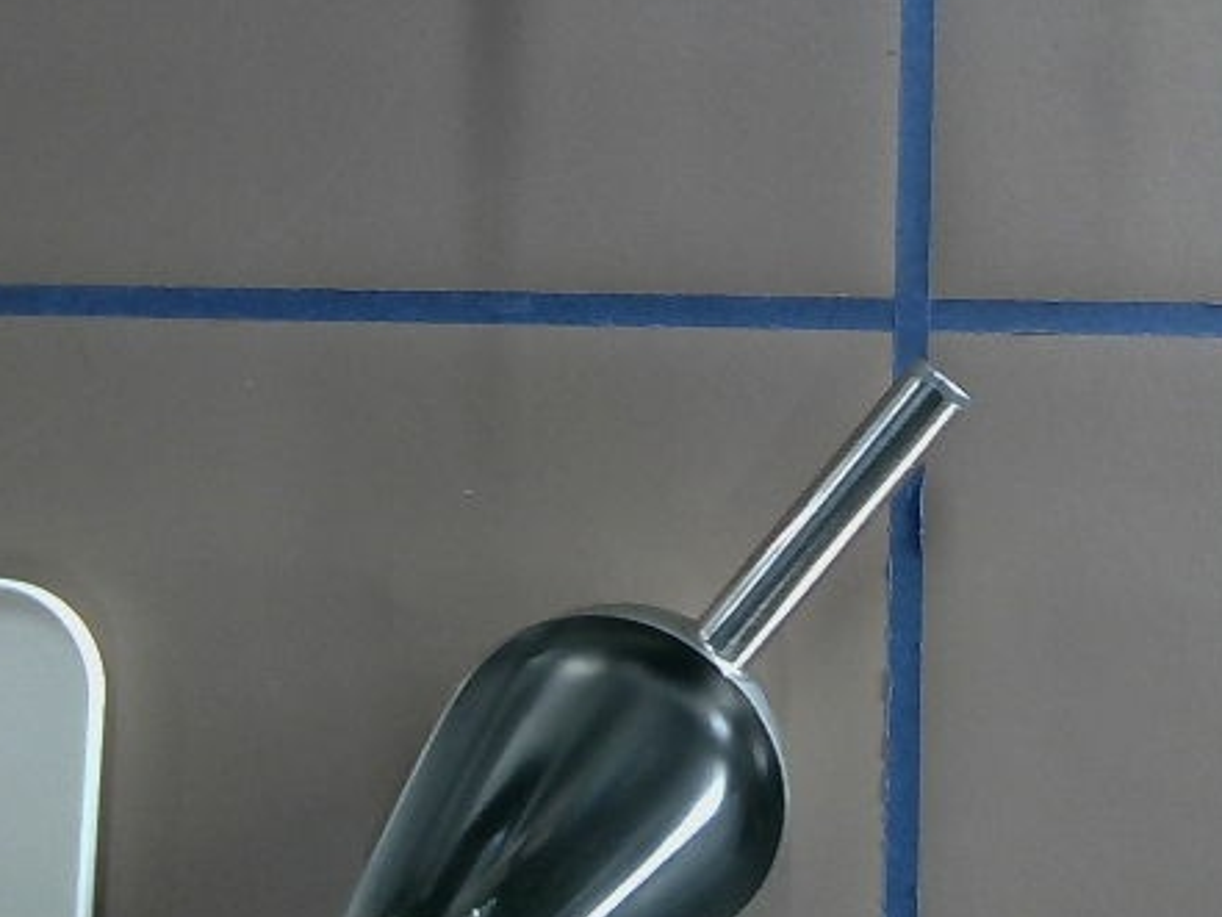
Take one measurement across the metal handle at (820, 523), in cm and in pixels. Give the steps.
Actual size ≈ 9.5 cm
Edges: (712, 651), (945, 377)
Size in pixels = √((945 - 712)² + (651 - 377)²) = 360 px
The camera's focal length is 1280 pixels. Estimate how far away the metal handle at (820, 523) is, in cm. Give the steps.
Distance from the camera = focal length × actual size / size in pixels = 1280 × 9.5 / 360 = 33.8 cm
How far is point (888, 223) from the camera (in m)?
0.39
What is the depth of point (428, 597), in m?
0.39
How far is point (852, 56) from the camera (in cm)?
39.2
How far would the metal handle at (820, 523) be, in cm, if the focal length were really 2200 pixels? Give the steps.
Distance from the camera = focal length × actual size / size in pixels = 2200 × 9.5 / 360 = 58.1 cm
